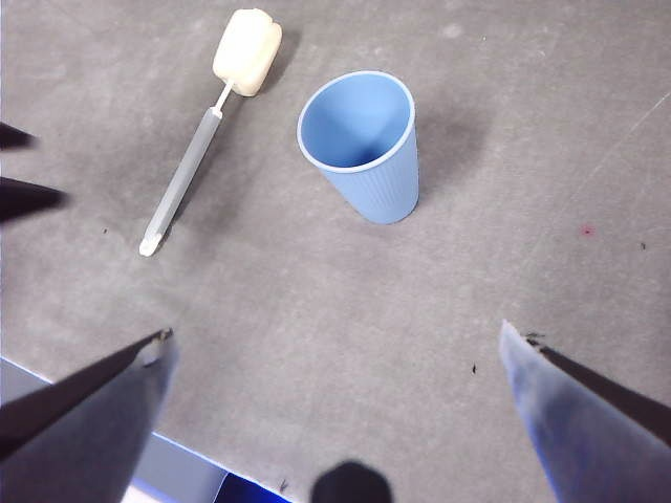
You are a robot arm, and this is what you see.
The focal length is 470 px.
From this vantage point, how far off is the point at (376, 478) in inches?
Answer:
12.8 inches
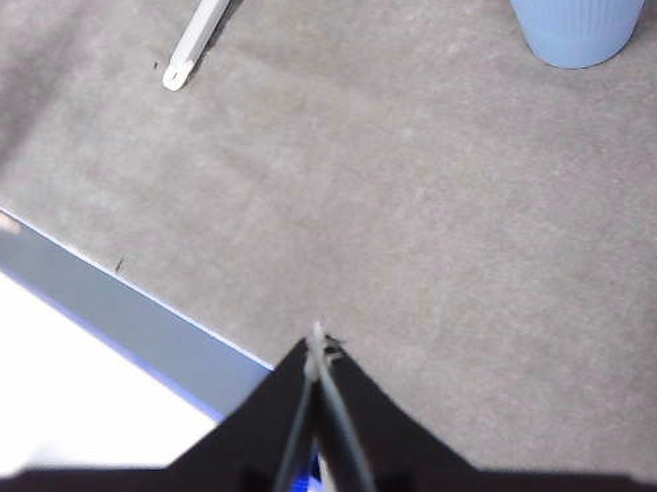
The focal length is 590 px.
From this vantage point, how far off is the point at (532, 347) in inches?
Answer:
11.6 inches
